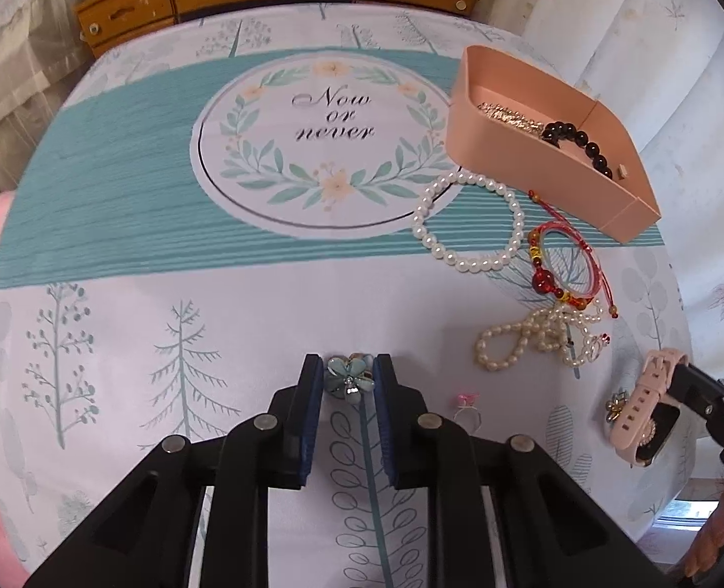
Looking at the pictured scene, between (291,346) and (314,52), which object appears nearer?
(291,346)

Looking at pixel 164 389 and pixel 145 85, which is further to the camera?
pixel 145 85

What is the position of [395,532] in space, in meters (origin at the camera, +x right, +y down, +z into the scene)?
(0.018, 0.116, 0.116)

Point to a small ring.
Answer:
(466, 412)

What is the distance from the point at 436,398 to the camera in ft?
0.459

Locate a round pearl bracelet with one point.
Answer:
[466,226]

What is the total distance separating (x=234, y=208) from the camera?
0.161 meters

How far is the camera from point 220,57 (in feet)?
0.704

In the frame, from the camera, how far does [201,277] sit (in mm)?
146

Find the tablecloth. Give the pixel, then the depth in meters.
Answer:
(156, 274), 0.143 meters

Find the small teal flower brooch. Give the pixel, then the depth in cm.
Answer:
(349, 379), 13.7 cm

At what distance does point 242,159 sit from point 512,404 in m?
0.215

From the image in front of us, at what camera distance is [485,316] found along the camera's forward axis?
6.12 inches

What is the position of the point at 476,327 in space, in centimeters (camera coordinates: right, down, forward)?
(6.0, 1.8, 15.3)

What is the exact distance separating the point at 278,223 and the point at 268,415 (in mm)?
108

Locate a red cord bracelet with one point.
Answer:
(564,265)

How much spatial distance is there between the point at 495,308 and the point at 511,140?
101 mm

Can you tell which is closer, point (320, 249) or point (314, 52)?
point (320, 249)

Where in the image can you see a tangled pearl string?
[543,337]

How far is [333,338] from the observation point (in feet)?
0.473

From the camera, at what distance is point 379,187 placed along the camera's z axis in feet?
0.572

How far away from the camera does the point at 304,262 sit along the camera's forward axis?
0.507 ft

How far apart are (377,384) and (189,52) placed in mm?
370
